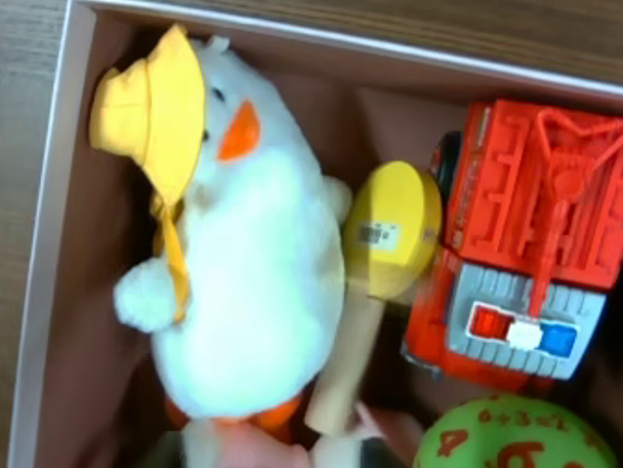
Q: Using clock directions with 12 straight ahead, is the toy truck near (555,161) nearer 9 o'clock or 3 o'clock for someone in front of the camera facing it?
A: 9 o'clock
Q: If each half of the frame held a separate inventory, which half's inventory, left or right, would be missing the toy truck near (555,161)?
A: left
